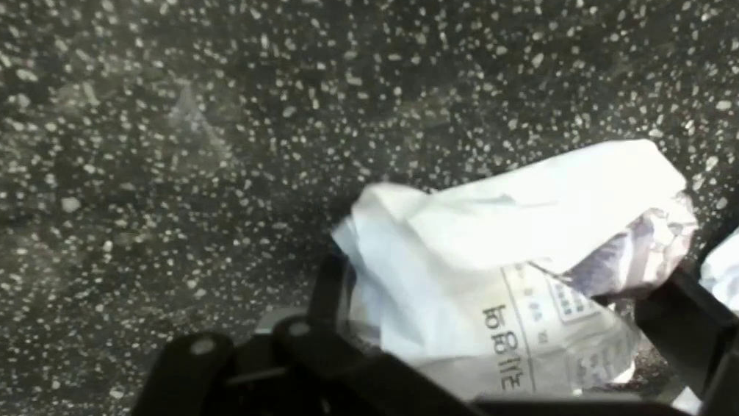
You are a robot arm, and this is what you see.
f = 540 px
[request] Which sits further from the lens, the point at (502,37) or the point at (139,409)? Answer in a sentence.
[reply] My answer is the point at (502,37).
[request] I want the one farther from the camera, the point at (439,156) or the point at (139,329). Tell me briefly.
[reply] Looks like the point at (139,329).
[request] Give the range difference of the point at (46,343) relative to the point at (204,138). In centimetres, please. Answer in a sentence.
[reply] The point at (46,343) is farther by 3.9 centimeters.
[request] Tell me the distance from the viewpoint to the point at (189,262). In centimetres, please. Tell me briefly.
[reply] Estimated at 16.8 centimeters.
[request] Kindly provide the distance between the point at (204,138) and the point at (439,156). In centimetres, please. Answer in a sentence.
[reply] They're about 6.4 centimeters apart.
